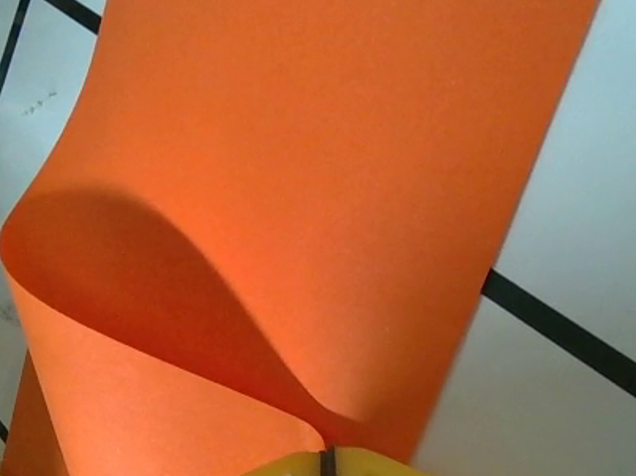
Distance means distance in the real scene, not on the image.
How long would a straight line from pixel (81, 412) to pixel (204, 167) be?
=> 5.2 cm.
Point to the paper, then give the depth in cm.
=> (347, 125), 9.4 cm
